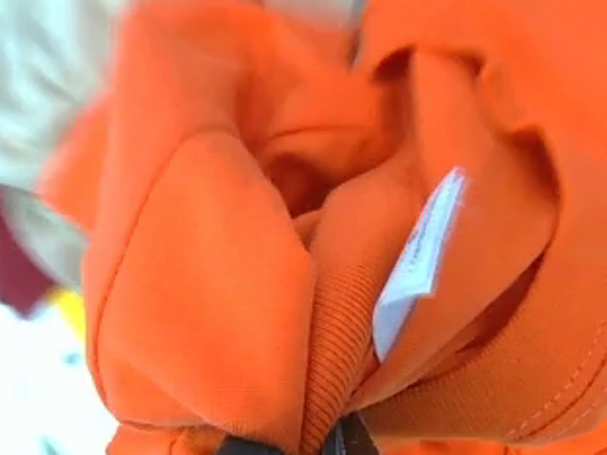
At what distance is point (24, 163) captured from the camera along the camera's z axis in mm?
281

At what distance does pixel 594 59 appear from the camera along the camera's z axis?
7.38 inches

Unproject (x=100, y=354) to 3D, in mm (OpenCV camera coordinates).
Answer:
(-38, 24, 141)

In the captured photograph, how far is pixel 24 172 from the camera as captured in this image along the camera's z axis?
28.0cm

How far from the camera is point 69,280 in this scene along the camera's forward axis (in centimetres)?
27.8

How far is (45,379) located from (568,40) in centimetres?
27.3

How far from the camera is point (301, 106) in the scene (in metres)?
0.18

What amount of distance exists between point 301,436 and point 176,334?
0.098 ft

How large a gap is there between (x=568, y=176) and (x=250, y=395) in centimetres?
8.8

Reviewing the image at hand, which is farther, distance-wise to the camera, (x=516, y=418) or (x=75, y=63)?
(x=75, y=63)

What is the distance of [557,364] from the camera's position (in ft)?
0.49

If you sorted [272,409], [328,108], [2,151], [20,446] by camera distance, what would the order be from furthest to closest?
[20,446] → [2,151] → [328,108] → [272,409]

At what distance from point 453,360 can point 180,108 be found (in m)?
0.07

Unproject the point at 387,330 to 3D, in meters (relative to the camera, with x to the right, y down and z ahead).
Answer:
(0.014, 0.018, 0.129)

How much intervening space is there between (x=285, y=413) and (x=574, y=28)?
0.13 meters

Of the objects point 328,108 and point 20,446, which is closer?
point 328,108

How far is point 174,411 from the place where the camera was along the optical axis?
13.3 centimetres

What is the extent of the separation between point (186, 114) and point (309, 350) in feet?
0.19

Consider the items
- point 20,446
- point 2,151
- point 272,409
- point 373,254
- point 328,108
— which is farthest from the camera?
point 20,446

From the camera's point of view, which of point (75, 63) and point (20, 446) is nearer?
point (75, 63)

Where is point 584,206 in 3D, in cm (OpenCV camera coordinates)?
(5.9, -0.4, 16.3)

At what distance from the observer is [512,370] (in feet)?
0.49

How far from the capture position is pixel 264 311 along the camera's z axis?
0.12 meters
